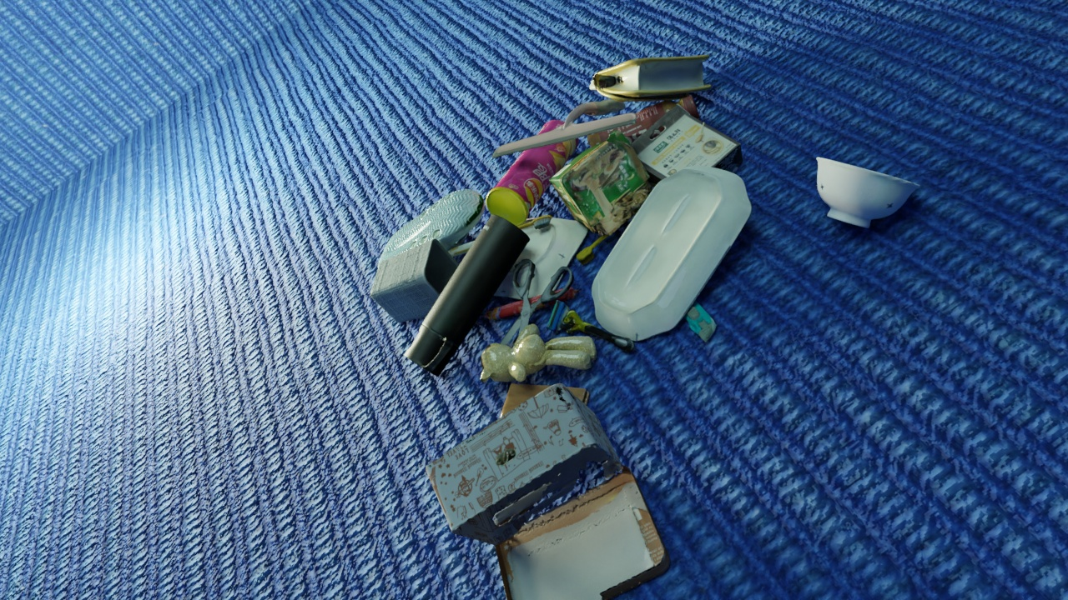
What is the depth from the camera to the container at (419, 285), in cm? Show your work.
Opposite edges: (436, 239), (388, 313)
Real span across the view ≈ 14.0 cm
Span in the image = sqrt((436 - 388)^2 + (313 - 239)^2) = 88 px
Focal length ≈ 770 px
Depth = focal length * real span / span in the image = 770 * 14.0 / 88 = 122.5 cm
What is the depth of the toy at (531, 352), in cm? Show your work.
Opposite edges: (481, 361), (592, 339)
Real span across the view ≈ 14.9 cm
Span in the image = sqrt((592 - 481)^2 + (361 - 339)^2) = 113 px
Depth = focal length * real span / span in the image = 770 * 14.9 / 113 = 101.5 cm
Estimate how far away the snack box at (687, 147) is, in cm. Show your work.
Opposite edges: (637, 154), (738, 143)
Real span across the view ≈ 14.7 cm
Span in the image = sqrt((738 - 637)^2 + (154 - 143)^2) = 102 px
Depth = focal length * real span / span in the image = 770 * 14.7 / 102 = 111.0 cm
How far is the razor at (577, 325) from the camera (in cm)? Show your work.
Opposite edges: (552, 306), (632, 351)
Real span across the view ≈ 12.0 cm
Span in the image = sqrt((632 - 552)^2 + (351 - 306)^2) = 92 px
Depth = focal length * real span / span in the image = 770 * 12.0 / 92 = 100.4 cm
